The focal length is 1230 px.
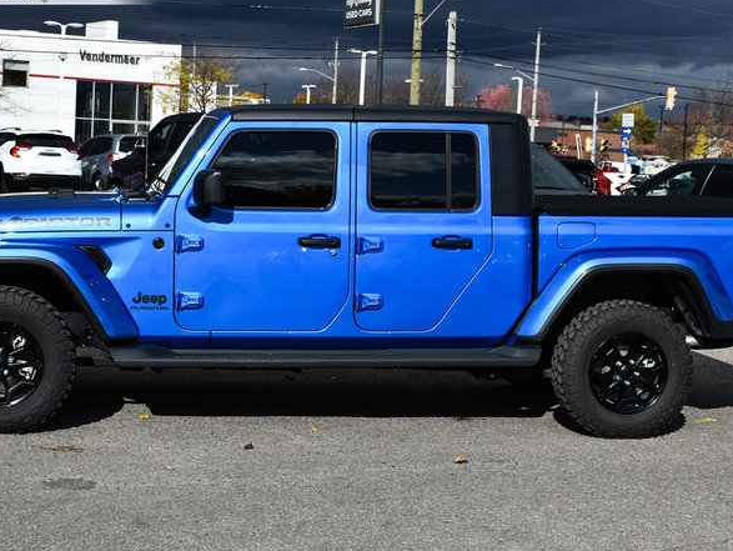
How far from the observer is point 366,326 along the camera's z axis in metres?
7.03

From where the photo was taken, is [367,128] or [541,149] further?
[541,149]

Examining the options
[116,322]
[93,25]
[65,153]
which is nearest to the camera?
[116,322]

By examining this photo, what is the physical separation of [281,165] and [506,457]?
208 centimetres

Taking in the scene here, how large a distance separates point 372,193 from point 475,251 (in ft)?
2.23

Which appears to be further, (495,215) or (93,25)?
(93,25)

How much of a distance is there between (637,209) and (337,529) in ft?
9.76

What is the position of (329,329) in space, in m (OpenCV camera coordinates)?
(-0.21, 0.31, 7.01)

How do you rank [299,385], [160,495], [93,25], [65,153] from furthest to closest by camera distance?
[93,25]
[65,153]
[299,385]
[160,495]

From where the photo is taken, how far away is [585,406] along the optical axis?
7117 mm

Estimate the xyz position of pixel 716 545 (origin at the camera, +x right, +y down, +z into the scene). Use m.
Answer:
(1.49, 1.15, 5.26)

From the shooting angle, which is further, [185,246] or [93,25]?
[93,25]

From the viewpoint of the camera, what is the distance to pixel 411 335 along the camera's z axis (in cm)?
709

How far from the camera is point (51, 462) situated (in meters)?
6.29

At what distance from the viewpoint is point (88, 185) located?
29.0 metres

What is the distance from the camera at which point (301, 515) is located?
5.51 metres

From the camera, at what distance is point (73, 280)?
265 inches

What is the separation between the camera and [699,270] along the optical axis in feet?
23.7

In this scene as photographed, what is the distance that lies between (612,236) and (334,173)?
1.66 m

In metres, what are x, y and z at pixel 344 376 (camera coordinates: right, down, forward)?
(-0.17, 0.75, 9.03)

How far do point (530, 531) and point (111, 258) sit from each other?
2884 millimetres

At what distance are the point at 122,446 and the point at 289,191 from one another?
5.59ft

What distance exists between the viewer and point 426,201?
7127 millimetres
